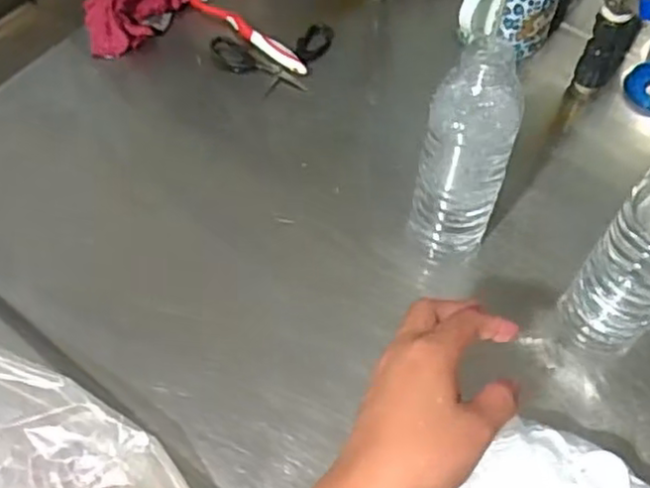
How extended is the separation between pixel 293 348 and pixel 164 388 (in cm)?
10.5

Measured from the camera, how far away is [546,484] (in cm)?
44.4

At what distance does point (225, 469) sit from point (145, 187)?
0.264 metres

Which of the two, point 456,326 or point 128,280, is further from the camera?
point 128,280

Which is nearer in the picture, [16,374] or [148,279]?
[16,374]

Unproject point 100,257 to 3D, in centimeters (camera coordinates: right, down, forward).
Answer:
(-19.0, 1.1, 58.5)

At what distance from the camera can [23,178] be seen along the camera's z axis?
629 millimetres

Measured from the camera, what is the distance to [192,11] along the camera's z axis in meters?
0.734

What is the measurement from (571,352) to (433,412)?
0.796 feet

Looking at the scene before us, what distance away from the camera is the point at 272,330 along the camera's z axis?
0.567 meters

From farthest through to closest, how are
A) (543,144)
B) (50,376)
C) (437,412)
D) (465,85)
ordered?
(543,144) → (50,376) → (465,85) → (437,412)

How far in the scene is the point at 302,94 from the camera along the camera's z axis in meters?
0.672

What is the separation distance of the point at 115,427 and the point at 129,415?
0.028 m

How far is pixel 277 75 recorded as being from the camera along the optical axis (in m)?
0.684

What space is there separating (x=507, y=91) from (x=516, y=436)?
0.222 m

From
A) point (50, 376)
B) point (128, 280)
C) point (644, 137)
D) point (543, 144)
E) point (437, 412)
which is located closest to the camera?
point (437, 412)

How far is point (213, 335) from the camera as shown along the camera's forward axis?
0.560 m

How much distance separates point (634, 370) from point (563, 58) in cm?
34.7

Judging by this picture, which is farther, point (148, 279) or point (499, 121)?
point (148, 279)

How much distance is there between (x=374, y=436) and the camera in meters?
0.334

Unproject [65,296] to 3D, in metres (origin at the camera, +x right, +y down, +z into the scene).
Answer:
(-0.211, 0.042, 0.563)

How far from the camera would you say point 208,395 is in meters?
0.531

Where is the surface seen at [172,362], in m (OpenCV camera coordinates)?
(-0.120, 0.093, 0.543)
